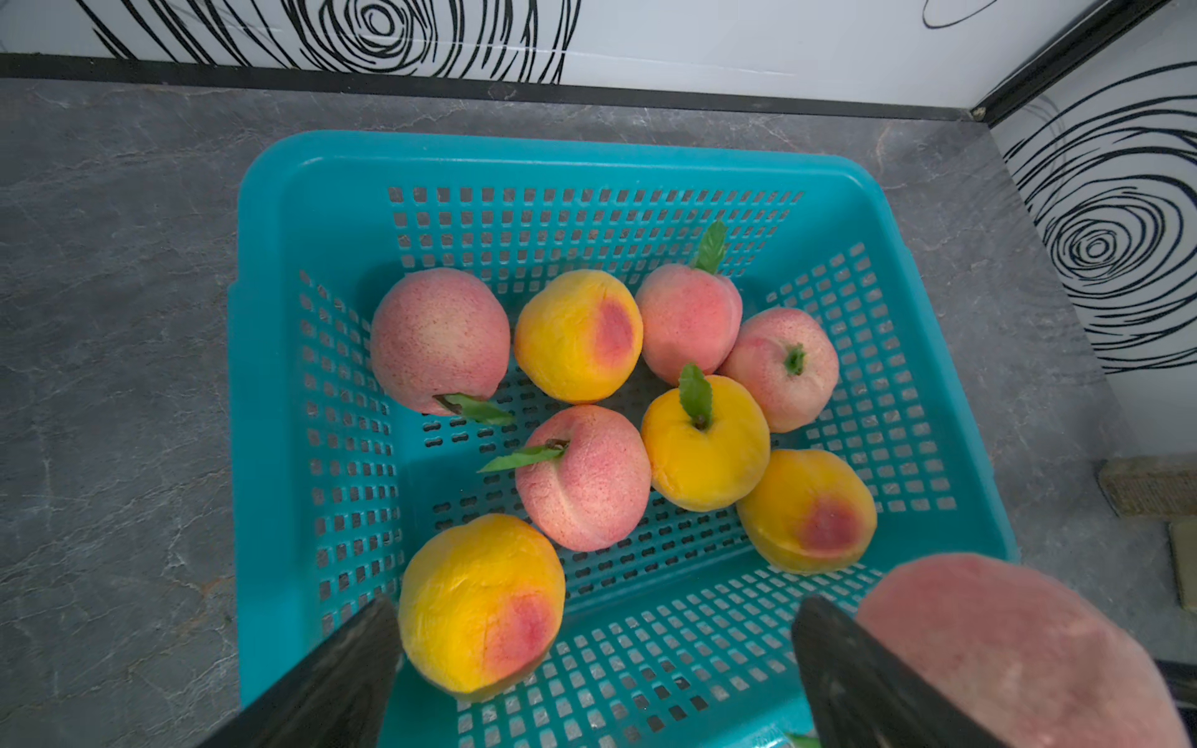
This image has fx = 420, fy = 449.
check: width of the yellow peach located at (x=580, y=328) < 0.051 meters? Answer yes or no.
No.
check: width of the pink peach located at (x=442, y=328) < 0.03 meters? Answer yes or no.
No.
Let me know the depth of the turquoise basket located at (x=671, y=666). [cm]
Somewhere near 20.3 centimeters.
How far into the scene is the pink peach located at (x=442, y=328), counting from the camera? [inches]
Looks like 7.7 inches.
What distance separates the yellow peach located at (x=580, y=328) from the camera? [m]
I'd say 0.220 meters.
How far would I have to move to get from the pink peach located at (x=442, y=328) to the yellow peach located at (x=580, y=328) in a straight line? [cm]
roughly 6.8 centimeters
